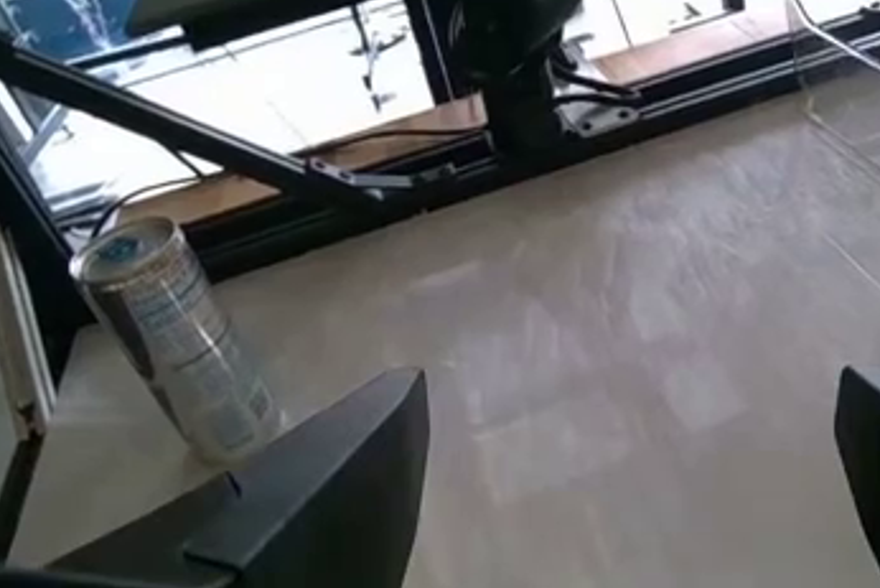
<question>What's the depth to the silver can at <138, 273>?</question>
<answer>38.4 centimeters.</answer>
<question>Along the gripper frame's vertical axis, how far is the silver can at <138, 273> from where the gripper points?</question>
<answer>8.6 centimeters down.</answer>
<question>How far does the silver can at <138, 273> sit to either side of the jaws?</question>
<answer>21.1 centimeters left.</answer>
